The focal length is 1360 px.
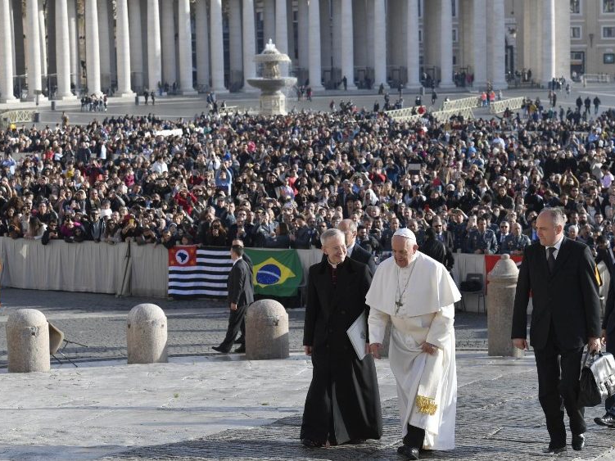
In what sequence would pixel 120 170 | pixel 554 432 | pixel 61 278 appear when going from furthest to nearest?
pixel 120 170 → pixel 61 278 → pixel 554 432

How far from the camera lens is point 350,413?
10534 mm

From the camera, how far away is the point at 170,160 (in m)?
38.8

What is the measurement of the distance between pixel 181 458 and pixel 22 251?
17.4 meters

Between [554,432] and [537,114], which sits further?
[537,114]

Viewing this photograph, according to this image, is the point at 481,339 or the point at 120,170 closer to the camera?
the point at 481,339

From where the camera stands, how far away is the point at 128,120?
56259 mm

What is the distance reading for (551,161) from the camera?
33052mm

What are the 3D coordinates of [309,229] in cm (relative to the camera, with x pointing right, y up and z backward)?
(4, 1, -2393)

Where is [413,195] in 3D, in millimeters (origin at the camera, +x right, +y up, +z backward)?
(2291, 758, -29187)

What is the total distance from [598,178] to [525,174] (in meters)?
1.66

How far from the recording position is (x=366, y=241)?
22.5 metres

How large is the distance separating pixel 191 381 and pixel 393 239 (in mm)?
5265

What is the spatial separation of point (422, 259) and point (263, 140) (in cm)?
3344

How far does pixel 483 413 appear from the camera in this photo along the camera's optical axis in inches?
465

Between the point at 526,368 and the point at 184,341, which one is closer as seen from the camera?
the point at 526,368

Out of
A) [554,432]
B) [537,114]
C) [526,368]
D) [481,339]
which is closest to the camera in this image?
[554,432]

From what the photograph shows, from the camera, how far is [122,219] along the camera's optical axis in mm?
25702

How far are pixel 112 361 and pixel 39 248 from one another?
925 centimetres

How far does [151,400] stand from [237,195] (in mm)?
18136

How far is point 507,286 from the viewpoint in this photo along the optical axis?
16.6m

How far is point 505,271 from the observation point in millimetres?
16633

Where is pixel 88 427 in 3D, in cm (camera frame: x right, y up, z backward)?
(-193, -173, -1200)
